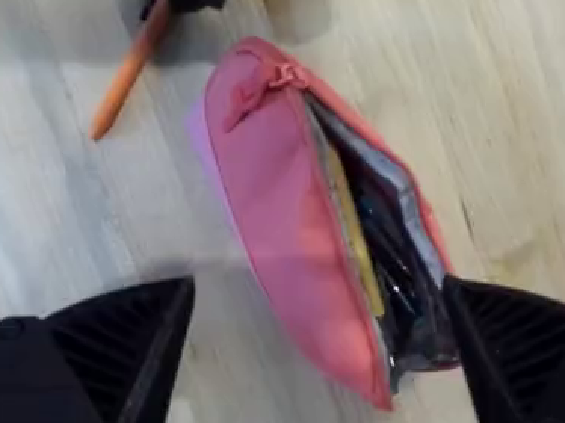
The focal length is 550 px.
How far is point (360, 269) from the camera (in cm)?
30.5
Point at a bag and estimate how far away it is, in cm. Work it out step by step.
Location: (330, 213)
Endpoints: (236, 46), (411, 369)
Span in the image = √((411 − 236)² + (369 − 46)²) = 367 px
Actual span ≈ 22.1 cm
Distance = focal length × actual span / span in the image = 550 × 22.1 / 367 = 33.1 cm
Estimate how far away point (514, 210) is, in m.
0.403
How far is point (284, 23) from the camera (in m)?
0.373
